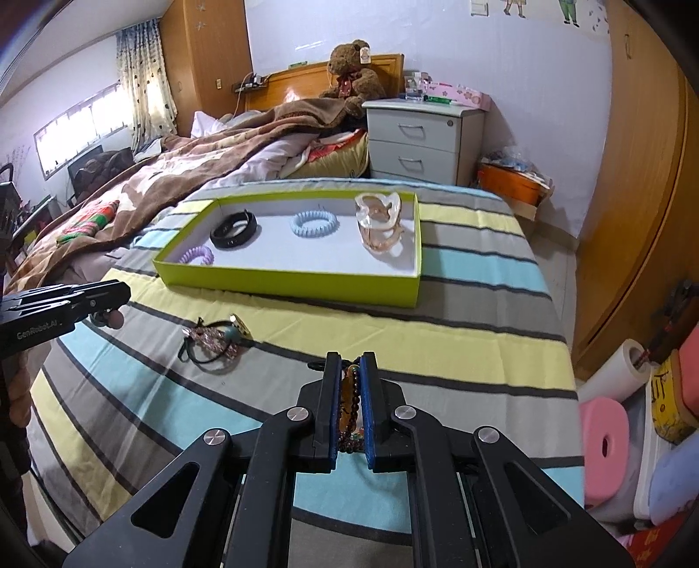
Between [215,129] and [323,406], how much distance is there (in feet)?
6.556

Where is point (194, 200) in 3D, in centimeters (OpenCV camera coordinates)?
(-30.2, -18.2, 44.6)

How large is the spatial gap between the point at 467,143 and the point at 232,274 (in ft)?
3.373

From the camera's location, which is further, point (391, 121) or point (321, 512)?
point (391, 121)

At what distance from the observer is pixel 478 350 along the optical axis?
0.583ft

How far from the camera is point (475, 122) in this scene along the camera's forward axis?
0.862 metres

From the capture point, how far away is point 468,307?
207 millimetres

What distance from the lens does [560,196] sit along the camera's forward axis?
37.42 inches

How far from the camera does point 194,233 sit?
306mm

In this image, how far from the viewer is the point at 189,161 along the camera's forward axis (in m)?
1.011

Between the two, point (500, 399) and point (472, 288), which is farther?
point (472, 288)

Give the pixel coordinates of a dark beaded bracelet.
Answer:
(349, 403)

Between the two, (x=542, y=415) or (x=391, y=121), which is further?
(x=391, y=121)

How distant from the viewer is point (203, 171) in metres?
0.804

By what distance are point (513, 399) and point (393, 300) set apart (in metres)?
0.119

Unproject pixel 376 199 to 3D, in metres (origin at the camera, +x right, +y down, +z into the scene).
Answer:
(0.032, -0.104, 0.286)

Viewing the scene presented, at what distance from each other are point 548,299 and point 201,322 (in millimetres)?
321

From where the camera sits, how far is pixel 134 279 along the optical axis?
0.913 ft
